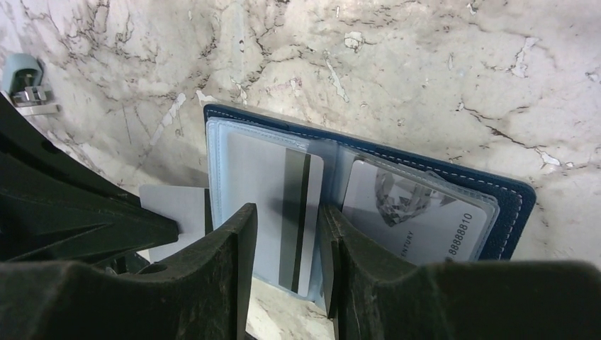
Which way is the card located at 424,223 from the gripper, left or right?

right

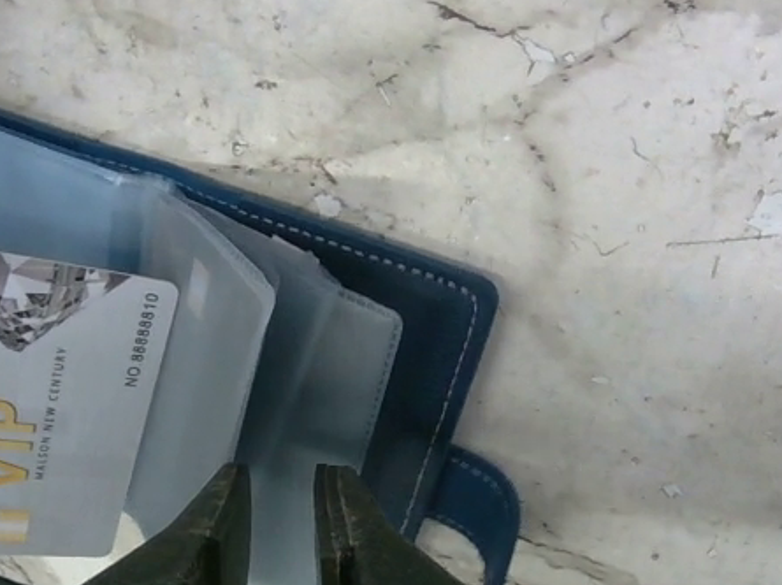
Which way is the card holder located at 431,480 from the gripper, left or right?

right

